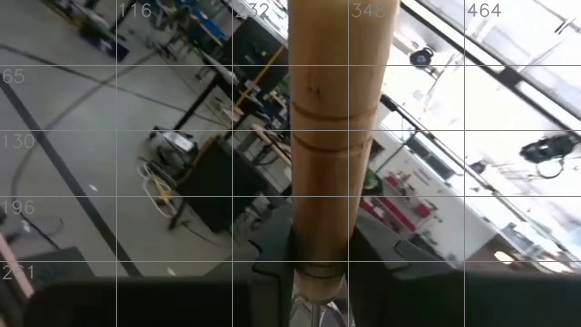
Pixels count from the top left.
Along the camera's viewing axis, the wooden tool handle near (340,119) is 6 centimetres out.
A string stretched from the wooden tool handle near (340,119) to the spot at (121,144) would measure 283 centimetres.
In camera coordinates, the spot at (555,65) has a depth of 264 centimetres.
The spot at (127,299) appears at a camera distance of 3 centimetres.
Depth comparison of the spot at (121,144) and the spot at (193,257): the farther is the spot at (121,144).
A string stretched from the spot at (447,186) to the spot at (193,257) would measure 342 centimetres.
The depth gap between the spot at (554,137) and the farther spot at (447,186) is 92 centimetres.
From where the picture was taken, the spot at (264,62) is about 260 centimetres away.
